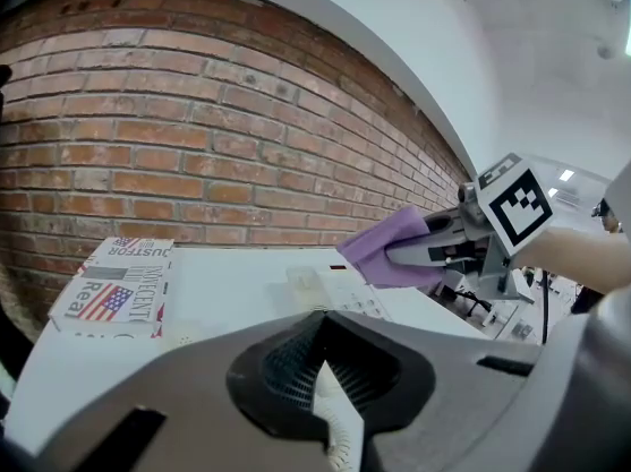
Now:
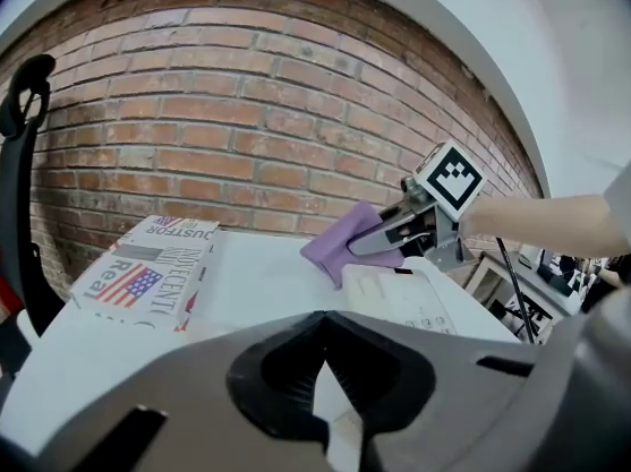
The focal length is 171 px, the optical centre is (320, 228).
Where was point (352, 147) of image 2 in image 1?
[292, 165]
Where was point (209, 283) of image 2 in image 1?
[172, 296]
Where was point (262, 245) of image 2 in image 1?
[215, 257]
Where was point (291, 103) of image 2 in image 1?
[236, 127]
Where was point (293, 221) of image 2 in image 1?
[243, 233]
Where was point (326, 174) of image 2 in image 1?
[270, 190]
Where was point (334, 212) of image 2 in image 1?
[280, 223]
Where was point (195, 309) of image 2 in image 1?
[165, 319]
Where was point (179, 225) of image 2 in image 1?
[138, 245]
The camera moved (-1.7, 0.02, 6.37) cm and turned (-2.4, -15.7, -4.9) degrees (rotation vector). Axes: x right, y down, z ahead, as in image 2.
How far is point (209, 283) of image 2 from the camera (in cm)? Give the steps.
Match in image 1: (172, 296)
Lens distortion: too large to triangulate
Estimated depth ≈ 23.5 cm
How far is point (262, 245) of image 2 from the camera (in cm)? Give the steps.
Match in image 1: (215, 257)
Lens distortion: too large to triangulate
Estimated depth ≈ 38.0 cm
